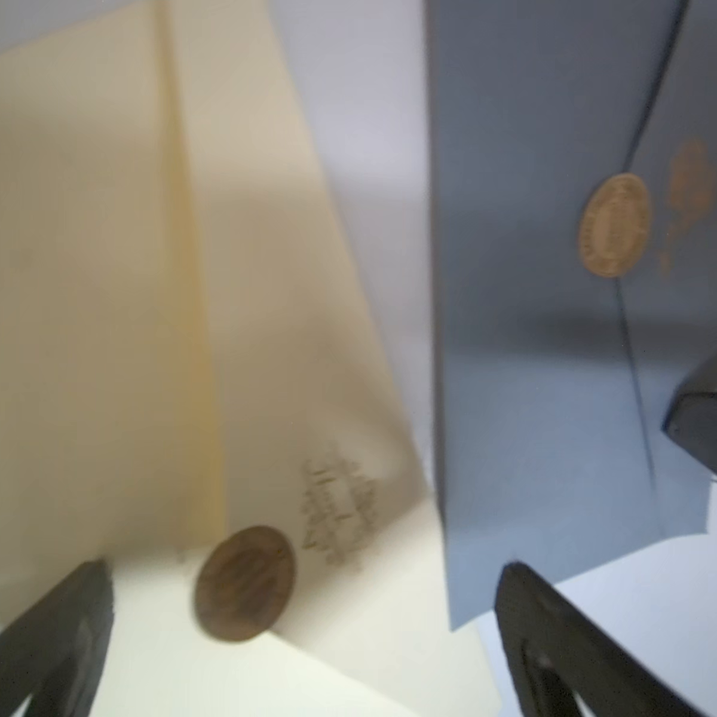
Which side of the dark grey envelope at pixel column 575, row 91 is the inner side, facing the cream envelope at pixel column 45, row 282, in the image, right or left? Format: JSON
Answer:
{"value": "left"}
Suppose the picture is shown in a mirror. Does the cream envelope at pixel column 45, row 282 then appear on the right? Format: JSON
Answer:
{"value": "yes"}
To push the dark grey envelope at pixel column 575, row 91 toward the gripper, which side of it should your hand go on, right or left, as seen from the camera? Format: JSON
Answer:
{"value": "right"}
